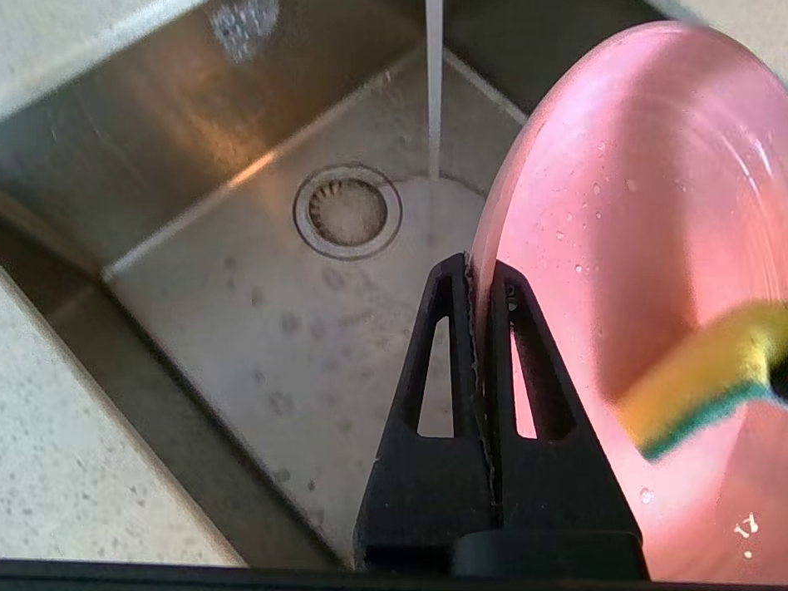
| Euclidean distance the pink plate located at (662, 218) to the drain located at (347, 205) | 18.1in |
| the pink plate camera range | 7.5in |
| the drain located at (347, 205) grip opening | 4.6in |
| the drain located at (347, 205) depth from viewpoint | 24.1in |
